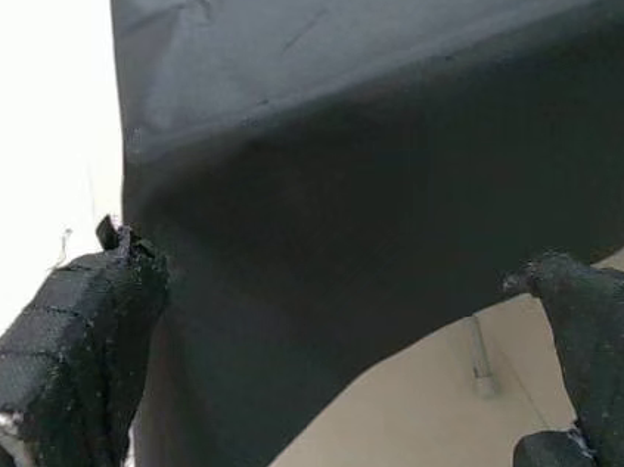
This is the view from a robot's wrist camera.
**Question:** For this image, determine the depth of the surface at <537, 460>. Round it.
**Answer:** Estimated at 9 cm.

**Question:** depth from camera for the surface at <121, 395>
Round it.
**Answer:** 8 cm, roughly.

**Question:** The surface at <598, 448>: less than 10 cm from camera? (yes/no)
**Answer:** yes

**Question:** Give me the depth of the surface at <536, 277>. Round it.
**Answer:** Estimated at 11 cm.

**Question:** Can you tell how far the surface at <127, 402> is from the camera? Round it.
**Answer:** The depth is 9 cm.

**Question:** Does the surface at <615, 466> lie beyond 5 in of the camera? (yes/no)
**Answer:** no

